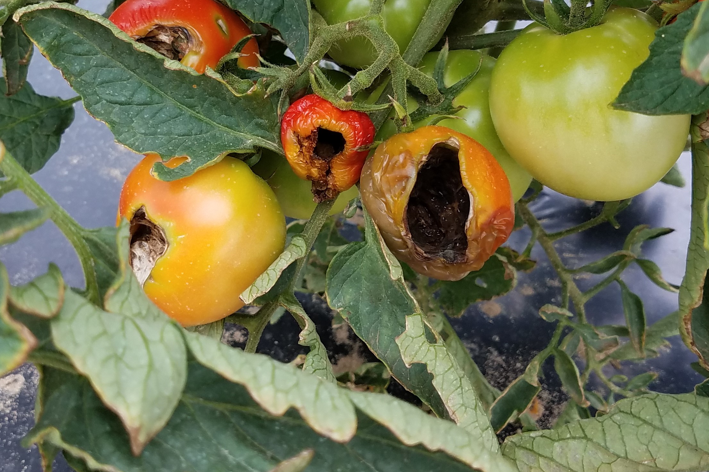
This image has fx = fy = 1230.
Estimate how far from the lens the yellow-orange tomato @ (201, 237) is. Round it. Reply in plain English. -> Estimated at 16 inches.
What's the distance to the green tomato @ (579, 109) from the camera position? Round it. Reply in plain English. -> The camera is 16 inches from the green tomato @ (579, 109).
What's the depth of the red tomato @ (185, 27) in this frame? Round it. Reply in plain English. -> I'd estimate 17 inches.
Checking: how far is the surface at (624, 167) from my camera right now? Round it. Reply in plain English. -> The camera is 16 inches from the surface at (624, 167).
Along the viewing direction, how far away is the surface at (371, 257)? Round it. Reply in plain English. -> Approximately 16 inches.
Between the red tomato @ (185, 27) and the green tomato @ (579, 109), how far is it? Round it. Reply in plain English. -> Roughly 5 inches.
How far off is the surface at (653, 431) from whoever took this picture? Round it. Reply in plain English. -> I'd estimate 16 inches.
